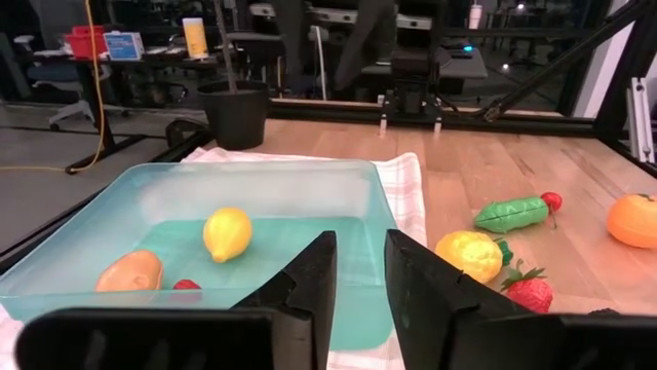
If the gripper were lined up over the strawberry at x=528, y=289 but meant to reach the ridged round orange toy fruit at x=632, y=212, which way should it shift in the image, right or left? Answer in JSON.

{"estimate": "right"}

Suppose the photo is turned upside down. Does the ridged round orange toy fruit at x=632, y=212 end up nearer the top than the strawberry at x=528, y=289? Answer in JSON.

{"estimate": "no"}

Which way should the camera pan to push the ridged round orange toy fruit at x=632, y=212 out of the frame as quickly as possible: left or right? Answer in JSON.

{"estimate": "left"}

